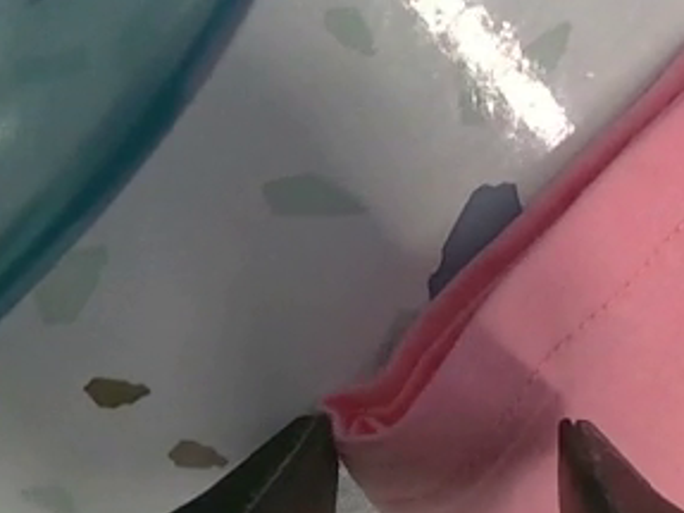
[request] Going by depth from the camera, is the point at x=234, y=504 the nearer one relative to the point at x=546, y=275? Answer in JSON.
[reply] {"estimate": true}
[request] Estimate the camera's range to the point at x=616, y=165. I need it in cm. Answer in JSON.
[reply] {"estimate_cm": 13.8}
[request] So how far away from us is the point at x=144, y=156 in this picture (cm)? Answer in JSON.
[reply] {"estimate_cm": 13.6}
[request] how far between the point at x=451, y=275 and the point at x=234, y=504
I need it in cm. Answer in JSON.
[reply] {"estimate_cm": 5.5}
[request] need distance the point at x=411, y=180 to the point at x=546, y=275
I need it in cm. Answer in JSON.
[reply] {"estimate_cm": 2.6}
